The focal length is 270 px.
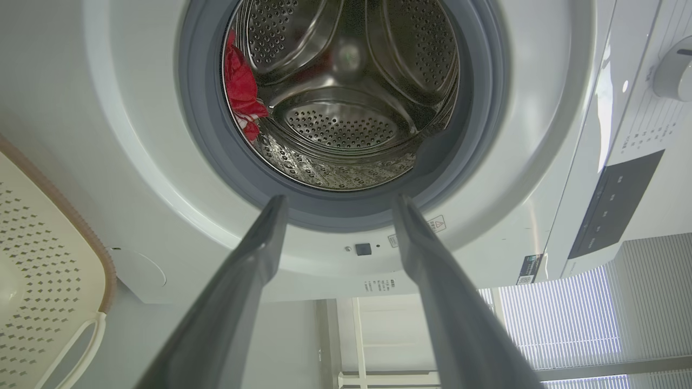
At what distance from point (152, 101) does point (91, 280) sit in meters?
0.26

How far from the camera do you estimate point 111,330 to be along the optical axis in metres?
0.46

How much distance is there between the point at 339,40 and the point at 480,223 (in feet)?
1.71

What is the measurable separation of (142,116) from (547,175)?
468 millimetres

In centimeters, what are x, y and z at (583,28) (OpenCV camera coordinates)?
(20.4, -13.5, 21.5)

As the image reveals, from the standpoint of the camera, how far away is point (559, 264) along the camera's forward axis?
14.41 inches

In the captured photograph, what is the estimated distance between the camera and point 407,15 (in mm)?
577

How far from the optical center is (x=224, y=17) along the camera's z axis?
0.26 meters

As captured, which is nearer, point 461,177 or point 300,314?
point 461,177

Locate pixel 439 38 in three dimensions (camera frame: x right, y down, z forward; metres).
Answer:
(0.210, -0.332, 0.587)

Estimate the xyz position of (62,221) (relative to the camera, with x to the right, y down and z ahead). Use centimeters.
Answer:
(-35.4, 4.5, 31.2)

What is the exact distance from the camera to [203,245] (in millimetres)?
384

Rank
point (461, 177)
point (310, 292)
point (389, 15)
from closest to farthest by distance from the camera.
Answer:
point (461, 177) < point (310, 292) < point (389, 15)

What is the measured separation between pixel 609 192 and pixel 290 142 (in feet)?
2.12

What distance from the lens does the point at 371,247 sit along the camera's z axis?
15.38 inches

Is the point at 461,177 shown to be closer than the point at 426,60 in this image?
Yes

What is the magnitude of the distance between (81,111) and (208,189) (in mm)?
161

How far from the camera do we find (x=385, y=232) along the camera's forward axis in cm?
37.4

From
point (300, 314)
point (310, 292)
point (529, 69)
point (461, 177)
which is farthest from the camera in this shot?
point (300, 314)

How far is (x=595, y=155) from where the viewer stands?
277 millimetres

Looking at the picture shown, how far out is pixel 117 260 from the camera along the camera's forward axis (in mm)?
428

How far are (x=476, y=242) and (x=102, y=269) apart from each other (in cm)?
49.9

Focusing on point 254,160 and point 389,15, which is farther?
point 389,15
